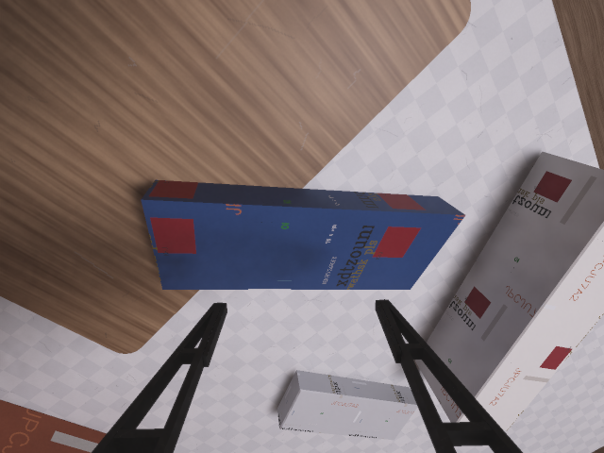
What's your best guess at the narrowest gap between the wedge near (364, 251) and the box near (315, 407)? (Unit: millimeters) About 67 millimeters.
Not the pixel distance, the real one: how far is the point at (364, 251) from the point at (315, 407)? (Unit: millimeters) About 121 millimeters.
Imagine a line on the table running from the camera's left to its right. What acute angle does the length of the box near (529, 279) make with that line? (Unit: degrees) About 71 deg.
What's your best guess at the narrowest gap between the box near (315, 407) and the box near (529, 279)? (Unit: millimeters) About 26 millimeters.
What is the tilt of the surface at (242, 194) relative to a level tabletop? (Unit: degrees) About 90 deg.
